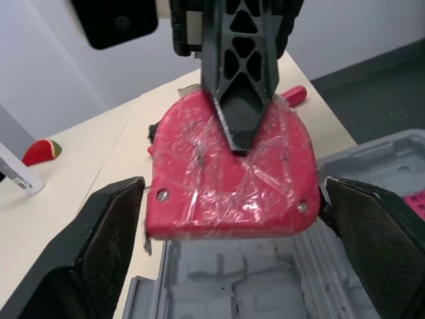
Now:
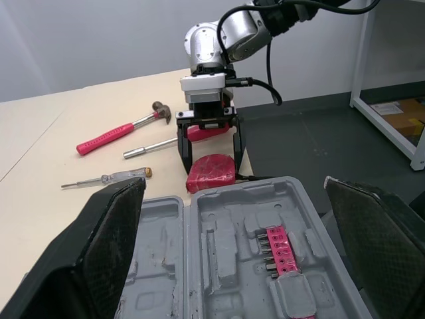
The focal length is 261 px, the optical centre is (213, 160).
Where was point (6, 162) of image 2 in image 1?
[88, 176]
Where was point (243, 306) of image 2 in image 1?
hidden
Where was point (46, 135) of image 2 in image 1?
[117, 145]
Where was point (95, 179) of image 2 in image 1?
hidden
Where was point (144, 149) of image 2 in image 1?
hidden
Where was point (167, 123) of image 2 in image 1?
hidden
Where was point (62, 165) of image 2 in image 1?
[138, 169]
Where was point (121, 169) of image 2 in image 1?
hidden
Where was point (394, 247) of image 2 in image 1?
on the gripper
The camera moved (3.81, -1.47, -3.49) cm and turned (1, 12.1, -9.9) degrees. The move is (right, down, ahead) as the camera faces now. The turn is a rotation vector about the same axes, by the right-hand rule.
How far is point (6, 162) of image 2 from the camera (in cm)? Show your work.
Match in image 1: (88, 176)
Lens distortion: small
Corrected for the turn = (88, 176) rotated by (-1, -12.1, 9.9) degrees = (10, 153)
Shift in y = 153 − 162 = -9 px, too small to triangulate
Depth by eye ≈ 45.6 cm
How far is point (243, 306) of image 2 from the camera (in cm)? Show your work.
Match in image 1: hidden, so can't triangulate
Depth by eye ≈ 20.2 cm
